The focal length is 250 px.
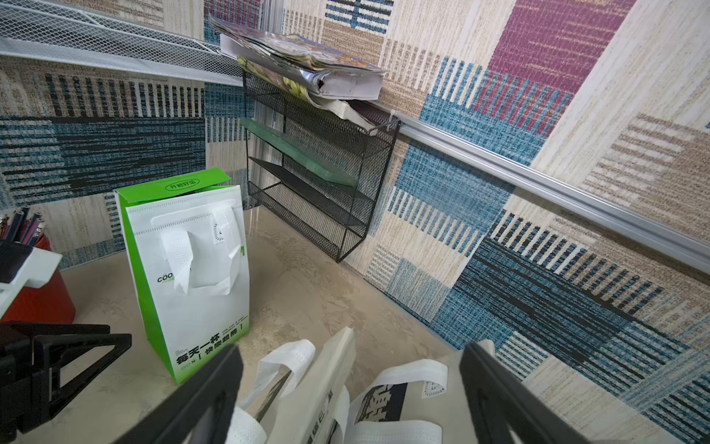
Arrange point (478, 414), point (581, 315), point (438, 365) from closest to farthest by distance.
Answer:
point (478, 414)
point (438, 365)
point (581, 315)

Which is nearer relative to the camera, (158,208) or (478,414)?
(478,414)

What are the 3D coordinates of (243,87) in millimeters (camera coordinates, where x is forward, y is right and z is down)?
(533, -229, -264)

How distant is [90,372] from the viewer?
0.818 ft

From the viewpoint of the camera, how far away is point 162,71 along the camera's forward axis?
42.2 cm

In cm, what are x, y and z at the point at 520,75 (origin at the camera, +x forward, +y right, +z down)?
(39.8, 27.1, -21.5)

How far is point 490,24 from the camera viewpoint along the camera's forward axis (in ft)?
1.304

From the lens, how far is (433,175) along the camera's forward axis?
52.6 centimetres

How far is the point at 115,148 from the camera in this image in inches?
19.52

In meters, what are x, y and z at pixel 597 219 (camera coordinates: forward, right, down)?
(0.373, 0.369, -0.001)

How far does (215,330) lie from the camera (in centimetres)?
38.9

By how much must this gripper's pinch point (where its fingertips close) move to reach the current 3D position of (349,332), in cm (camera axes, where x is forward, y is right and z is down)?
(12.7, -0.2, 4.2)

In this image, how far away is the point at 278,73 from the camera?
38.4 centimetres

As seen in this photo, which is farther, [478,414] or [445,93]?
[445,93]

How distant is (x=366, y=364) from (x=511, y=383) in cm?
47.2

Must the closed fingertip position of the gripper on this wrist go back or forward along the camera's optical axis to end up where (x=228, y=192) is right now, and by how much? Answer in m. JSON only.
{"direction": "forward", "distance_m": 0.232}

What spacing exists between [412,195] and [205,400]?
53.6cm

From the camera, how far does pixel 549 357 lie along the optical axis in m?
0.502

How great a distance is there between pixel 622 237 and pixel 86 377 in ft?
2.347

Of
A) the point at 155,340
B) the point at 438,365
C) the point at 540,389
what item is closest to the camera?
the point at 438,365

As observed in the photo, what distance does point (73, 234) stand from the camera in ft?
1.646

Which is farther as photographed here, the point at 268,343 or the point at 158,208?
the point at 268,343

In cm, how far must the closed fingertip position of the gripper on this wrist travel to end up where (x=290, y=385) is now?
13.8

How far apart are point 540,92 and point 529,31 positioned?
8.5 centimetres

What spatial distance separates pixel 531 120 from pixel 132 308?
753 mm

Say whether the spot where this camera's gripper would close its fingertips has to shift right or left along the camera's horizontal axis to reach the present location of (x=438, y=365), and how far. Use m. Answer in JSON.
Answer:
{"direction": "right", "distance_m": 0.093}

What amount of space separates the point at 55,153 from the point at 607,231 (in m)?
0.935
